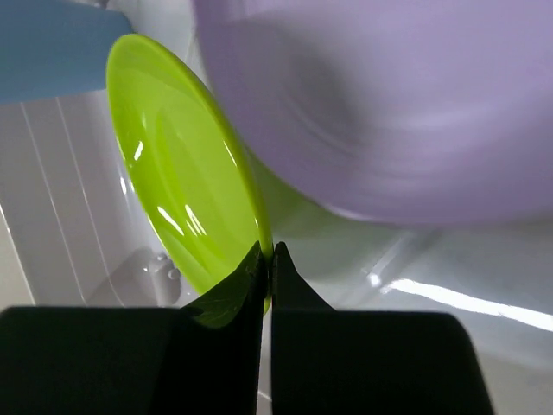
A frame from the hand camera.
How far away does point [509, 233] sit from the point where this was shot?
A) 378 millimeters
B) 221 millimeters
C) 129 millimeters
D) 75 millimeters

C)

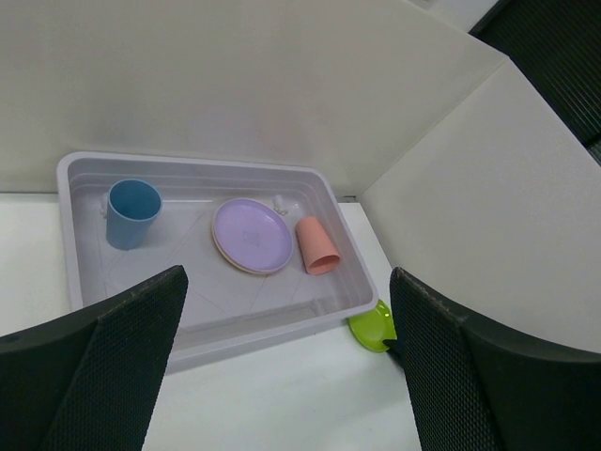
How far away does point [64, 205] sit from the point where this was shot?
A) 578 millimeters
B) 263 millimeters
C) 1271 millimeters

A)

